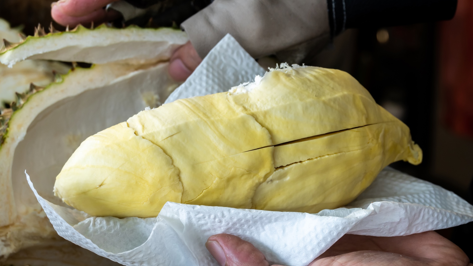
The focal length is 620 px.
The segment joining the point at (233, 152) and the durian pulp segment located at (252, 147) has a length of 0.4 inches.
The z-distance from the camera to the point at (259, 13) is 16.1 inches.
The point at (140, 83) and the point at (147, 263) sit about 6.3 inches from each other.
Out of the point at (233, 152) and the point at (140, 83), the one further from the camera is the point at (140, 83).
From where the picture was taken, the durian pulp segment located at (252, 147) is about 13.2 inches away.
The point at (147, 263) lies at roughly 13.0 inches from the camera.
